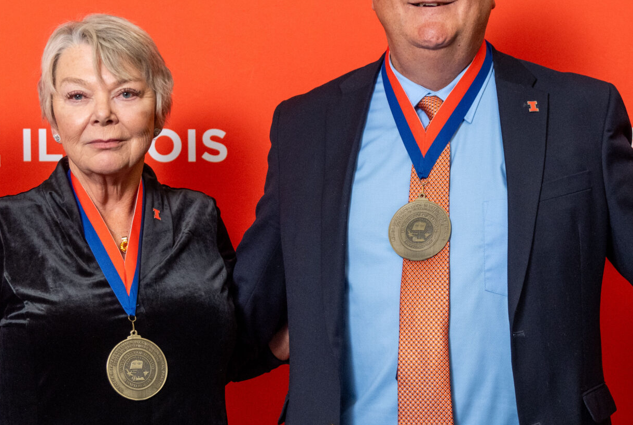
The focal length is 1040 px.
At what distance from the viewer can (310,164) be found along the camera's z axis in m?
2.10

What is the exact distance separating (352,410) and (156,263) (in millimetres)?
473

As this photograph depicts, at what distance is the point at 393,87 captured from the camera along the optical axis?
209cm

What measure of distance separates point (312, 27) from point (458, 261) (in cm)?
114

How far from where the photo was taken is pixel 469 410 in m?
1.89

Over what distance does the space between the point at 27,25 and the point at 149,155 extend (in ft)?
1.54

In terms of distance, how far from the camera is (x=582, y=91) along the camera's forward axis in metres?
2.02

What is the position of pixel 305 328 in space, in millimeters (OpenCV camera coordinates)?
(-20, 226, 2011)

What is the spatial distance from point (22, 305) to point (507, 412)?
3.03 ft

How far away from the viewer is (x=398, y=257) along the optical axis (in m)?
1.95

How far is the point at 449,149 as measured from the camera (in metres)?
2.00

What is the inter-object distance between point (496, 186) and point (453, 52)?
0.28m

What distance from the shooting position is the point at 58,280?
6.43 feet

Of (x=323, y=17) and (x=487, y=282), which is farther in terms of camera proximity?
(x=323, y=17)

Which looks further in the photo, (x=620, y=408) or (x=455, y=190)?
(x=620, y=408)

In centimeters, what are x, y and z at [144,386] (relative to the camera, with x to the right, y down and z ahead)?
(-32, 33, 194)

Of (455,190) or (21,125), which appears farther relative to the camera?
(21,125)

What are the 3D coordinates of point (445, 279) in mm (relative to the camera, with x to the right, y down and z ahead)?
(236, 122, 1899)

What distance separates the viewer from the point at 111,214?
207 centimetres

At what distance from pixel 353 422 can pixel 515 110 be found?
67 centimetres

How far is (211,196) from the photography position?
8.09ft
